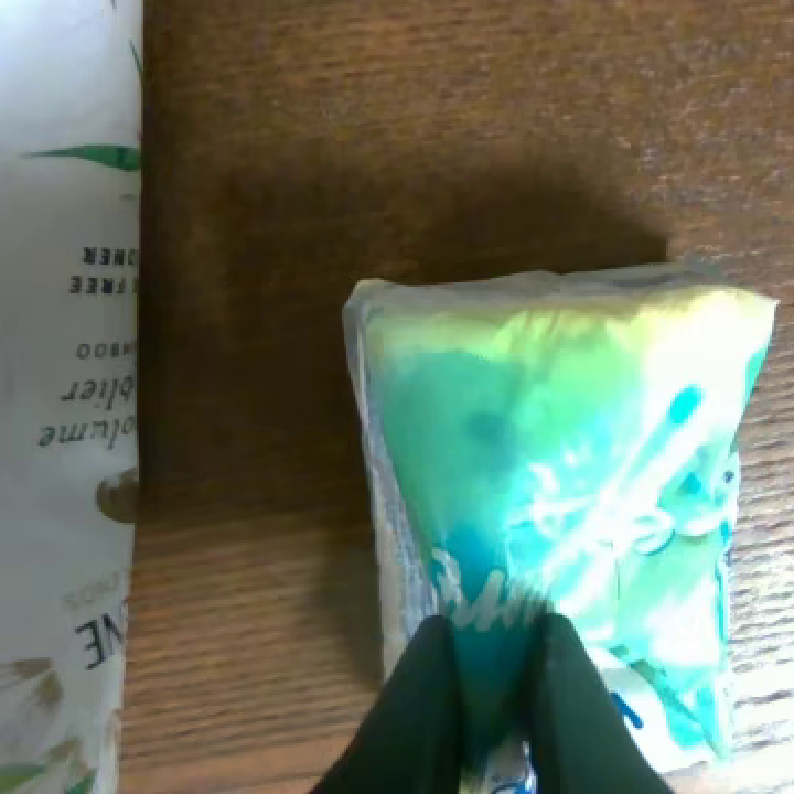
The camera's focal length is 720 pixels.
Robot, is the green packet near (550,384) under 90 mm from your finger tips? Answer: Yes
